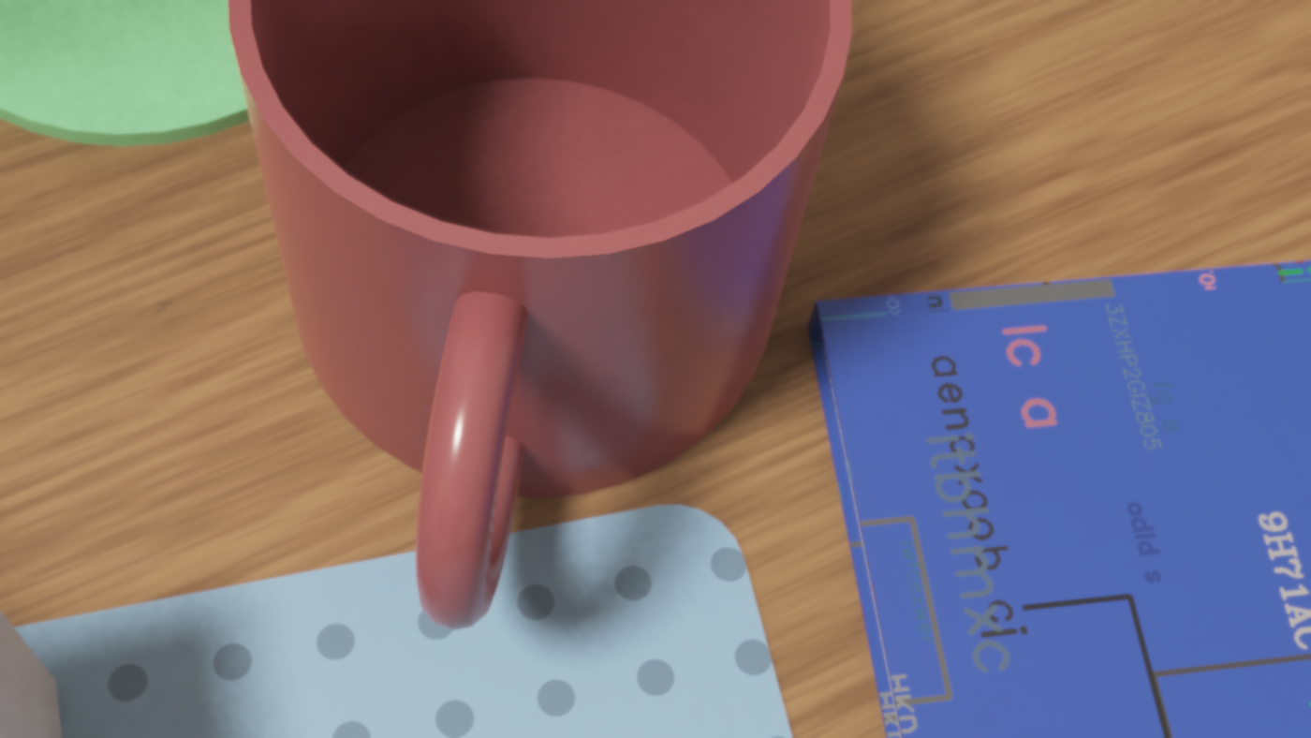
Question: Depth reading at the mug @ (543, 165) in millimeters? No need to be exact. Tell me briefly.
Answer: 321 mm from the camera.

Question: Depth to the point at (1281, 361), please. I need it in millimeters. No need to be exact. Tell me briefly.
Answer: I'd estimate 307 mm.

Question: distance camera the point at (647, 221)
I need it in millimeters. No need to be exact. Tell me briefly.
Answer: It's roughly 317 mm from the lens.

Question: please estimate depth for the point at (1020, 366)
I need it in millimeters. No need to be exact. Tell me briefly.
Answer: The point at (1020, 366) sits about 302 mm away.

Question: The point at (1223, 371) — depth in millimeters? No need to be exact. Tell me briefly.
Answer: I'd estimate 305 mm.

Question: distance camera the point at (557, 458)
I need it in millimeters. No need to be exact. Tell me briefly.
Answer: Roughly 282 mm.

